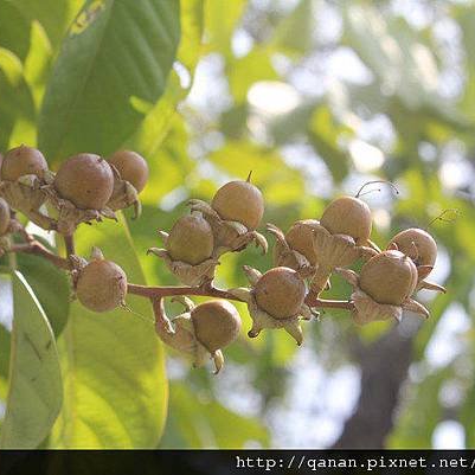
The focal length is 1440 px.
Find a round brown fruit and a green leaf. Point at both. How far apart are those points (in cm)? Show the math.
Round brown fruit: pixel (85, 181), depth ≈ 48.7 cm
Green leaf: pixel (113, 364), depth ≈ 59.8 cm
Offset across the image ≈ 7.1 cm
Depth offset = 59.8 - 48.7 = 11.1 cm
Total distance = √(offset across the image² + depth offset²) = √(7.1² + 11.1²) = 13.2 cm
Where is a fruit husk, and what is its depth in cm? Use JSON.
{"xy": [228, 231], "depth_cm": 49.0}
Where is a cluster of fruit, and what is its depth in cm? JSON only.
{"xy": [204, 249], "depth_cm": 48.4}
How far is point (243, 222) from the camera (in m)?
0.493
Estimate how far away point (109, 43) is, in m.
0.597
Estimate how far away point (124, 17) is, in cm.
60.2
